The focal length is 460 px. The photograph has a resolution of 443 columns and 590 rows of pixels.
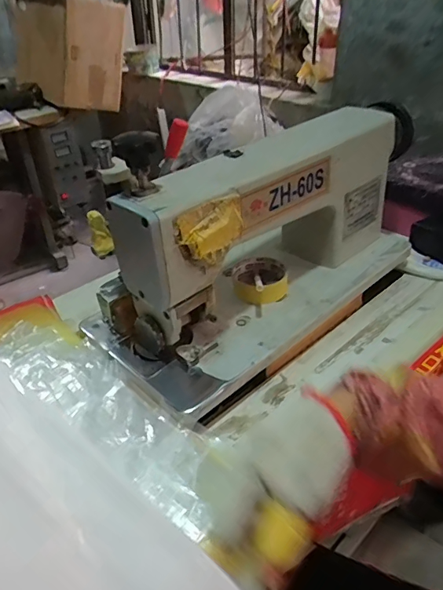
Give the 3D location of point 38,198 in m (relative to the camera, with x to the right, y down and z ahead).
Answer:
(-0.895, -0.471, 2.258)

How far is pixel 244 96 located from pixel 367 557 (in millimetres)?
1476

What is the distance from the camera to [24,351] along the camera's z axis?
0.60 meters

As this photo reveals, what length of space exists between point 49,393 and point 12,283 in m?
1.92

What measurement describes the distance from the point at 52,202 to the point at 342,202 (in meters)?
1.94

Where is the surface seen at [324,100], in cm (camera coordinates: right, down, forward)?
(35.1, -66.8, 157.8)

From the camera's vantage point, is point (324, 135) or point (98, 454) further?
point (324, 135)

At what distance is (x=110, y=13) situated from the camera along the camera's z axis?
1768 millimetres

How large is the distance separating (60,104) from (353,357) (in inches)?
74.62

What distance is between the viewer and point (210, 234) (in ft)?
1.61

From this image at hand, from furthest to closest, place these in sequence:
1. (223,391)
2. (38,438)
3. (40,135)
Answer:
(40,135)
(223,391)
(38,438)

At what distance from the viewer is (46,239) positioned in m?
2.40

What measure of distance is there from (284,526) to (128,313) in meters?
0.37

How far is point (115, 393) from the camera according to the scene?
53.6cm

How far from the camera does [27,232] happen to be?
2.36 meters

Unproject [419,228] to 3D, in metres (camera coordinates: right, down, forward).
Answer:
(0.352, -0.118, 0.821)

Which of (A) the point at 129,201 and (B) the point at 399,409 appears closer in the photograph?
(B) the point at 399,409

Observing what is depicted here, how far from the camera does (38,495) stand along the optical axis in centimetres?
15.3

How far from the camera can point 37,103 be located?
1.98m

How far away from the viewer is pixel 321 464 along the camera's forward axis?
297 millimetres

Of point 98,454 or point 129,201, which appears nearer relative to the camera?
point 98,454

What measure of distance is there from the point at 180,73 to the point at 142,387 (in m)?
1.91

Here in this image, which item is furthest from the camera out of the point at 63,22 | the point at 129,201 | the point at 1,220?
the point at 1,220
